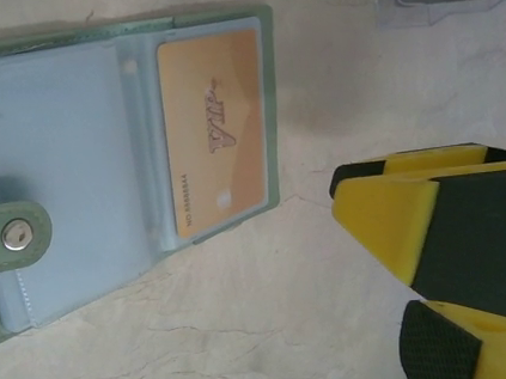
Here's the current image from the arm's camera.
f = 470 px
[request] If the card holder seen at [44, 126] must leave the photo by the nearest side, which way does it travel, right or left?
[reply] Left
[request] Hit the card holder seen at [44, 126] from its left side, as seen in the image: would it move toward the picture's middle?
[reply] Yes
